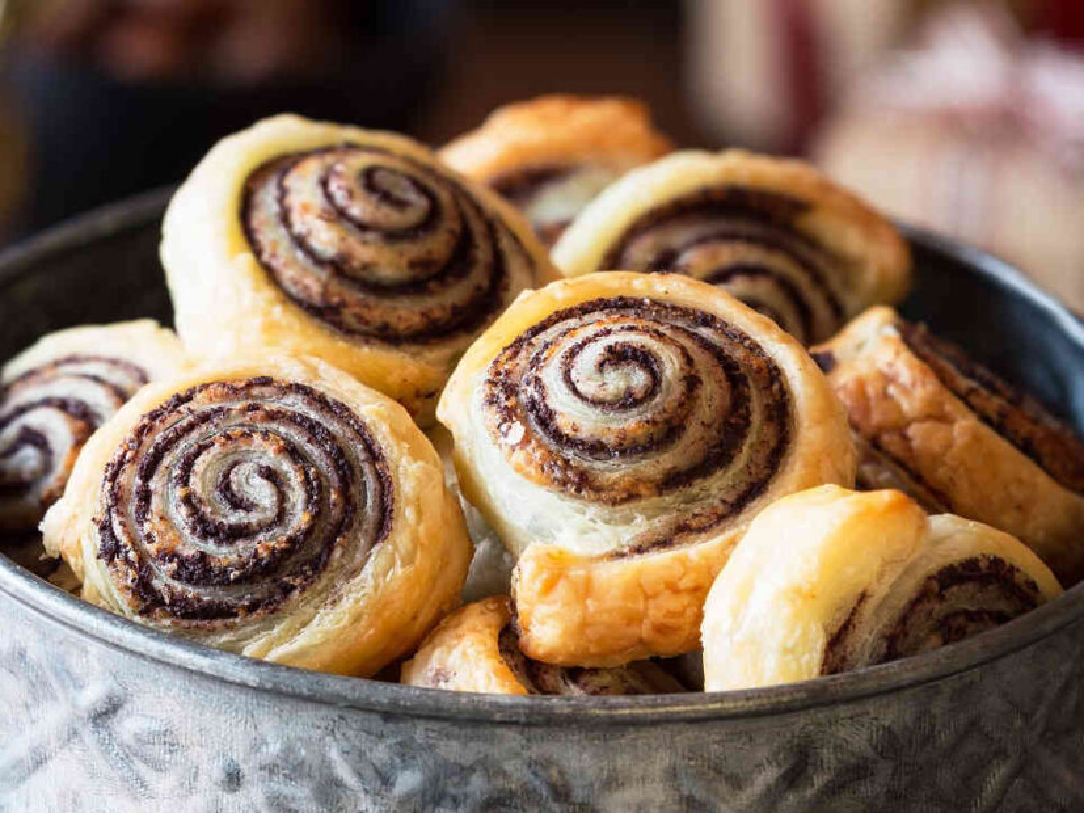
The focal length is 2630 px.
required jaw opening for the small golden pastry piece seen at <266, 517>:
2 in
